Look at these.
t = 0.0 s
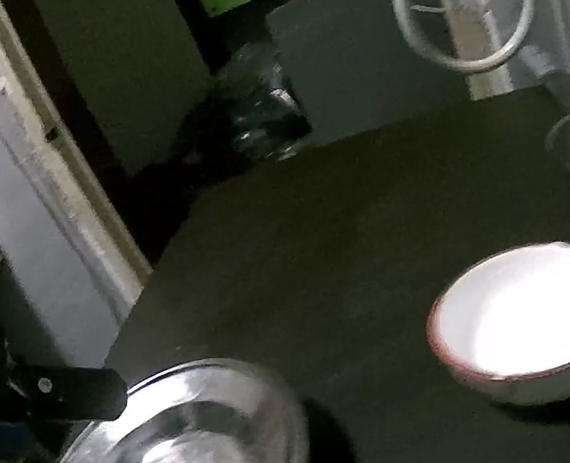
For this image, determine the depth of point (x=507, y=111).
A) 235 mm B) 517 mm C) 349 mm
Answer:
B
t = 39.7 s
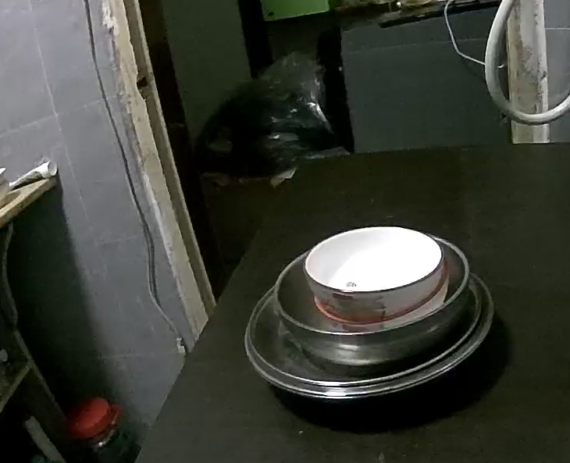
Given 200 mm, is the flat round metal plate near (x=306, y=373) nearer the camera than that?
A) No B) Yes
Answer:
A
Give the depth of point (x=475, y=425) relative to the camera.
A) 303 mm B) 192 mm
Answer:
A
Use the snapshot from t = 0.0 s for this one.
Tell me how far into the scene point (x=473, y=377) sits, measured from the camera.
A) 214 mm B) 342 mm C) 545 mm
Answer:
A
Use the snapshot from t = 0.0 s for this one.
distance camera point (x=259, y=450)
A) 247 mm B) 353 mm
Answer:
A
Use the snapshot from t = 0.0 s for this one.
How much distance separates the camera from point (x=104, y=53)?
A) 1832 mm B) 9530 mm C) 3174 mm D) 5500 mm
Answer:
A
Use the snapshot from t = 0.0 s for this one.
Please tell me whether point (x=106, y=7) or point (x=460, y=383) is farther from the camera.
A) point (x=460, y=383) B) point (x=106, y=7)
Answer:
B
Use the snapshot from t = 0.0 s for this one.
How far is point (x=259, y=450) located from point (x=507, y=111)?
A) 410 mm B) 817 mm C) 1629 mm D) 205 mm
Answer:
A
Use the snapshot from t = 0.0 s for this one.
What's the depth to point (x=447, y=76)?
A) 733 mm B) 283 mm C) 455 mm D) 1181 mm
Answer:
D
